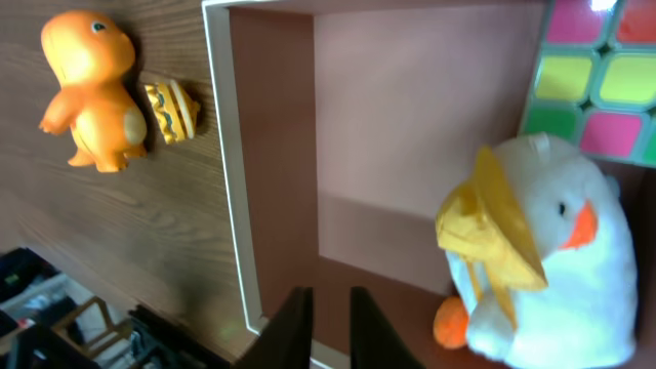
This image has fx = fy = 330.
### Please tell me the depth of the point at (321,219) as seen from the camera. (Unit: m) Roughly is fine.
It's about 0.27 m away.

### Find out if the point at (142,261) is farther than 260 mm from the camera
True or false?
True

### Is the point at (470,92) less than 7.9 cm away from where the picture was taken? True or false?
False

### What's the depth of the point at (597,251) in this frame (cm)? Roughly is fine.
About 12 cm from the camera.

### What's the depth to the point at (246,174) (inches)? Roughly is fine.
7 in or so.

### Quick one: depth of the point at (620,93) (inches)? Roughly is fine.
Somewhere near 4 in.

